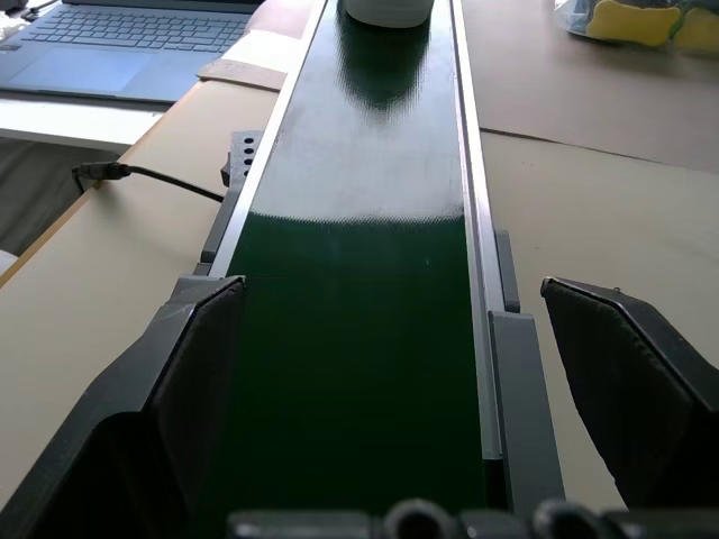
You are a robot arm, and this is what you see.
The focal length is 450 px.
Find the depth of the belt near <361, 337>.
=> about 13.6 centimetres
How far from the camera would you say the spot at pixel <576, 221> is?
=> about 24.9 centimetres
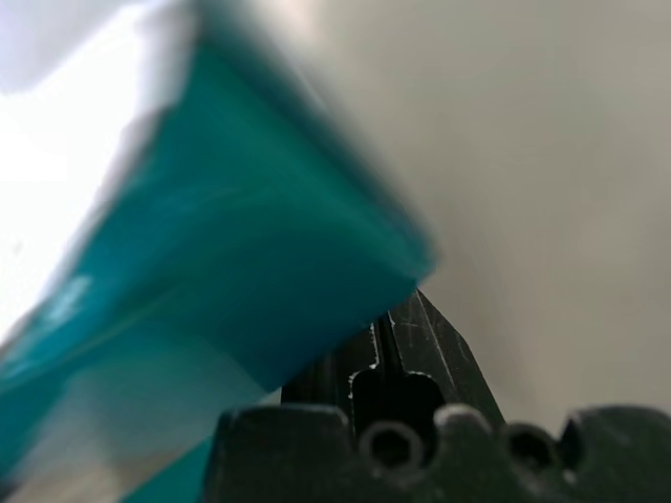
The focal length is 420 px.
Find the depth of the spot at pixel <53, 366>.
=> about 7.5 centimetres
How far from the camera would you say the spot at pixel <187, 202> is?
=> about 6.3 centimetres
